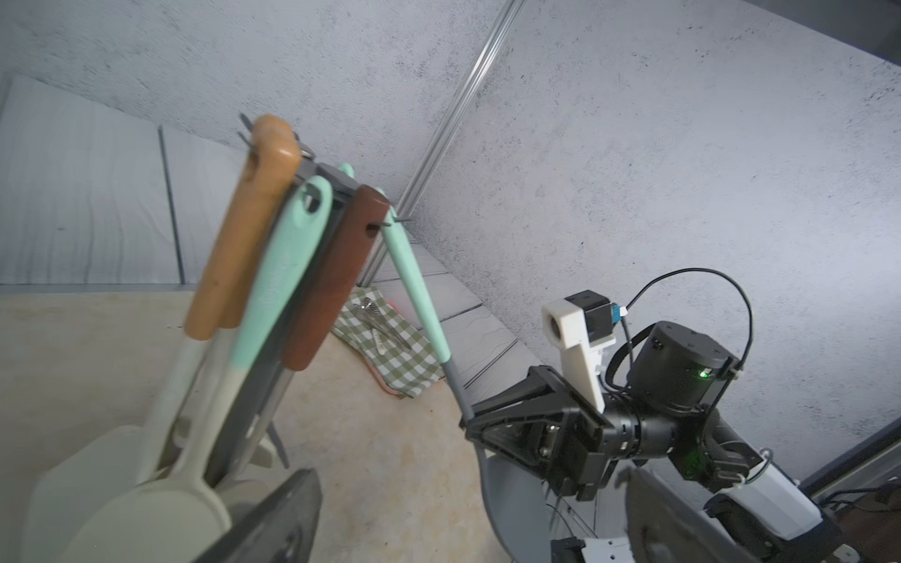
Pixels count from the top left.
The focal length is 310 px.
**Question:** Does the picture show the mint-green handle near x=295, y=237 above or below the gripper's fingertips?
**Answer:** above

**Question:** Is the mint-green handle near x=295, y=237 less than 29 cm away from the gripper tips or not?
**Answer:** yes

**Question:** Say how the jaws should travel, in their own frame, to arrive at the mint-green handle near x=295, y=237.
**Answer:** 8.1 cm to the left, 4.3 cm up, 8.8 cm forward

